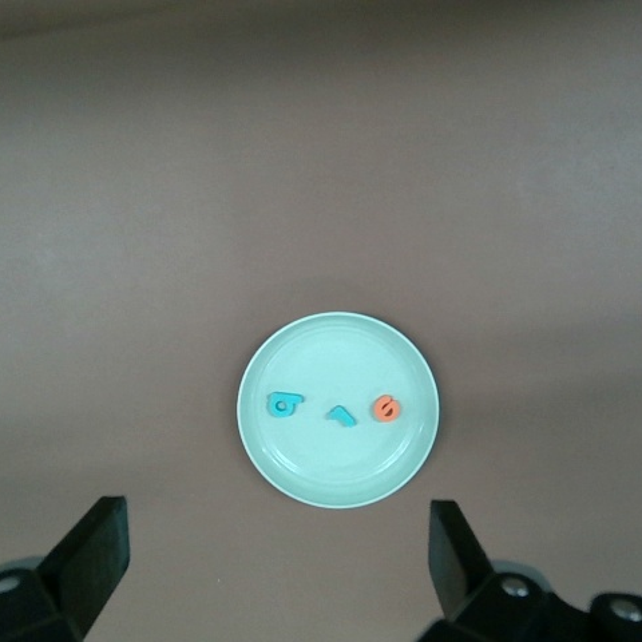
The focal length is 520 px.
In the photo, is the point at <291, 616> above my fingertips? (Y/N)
N

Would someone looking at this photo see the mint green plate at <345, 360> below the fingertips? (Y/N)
N

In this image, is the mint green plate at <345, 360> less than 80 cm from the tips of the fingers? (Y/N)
Y

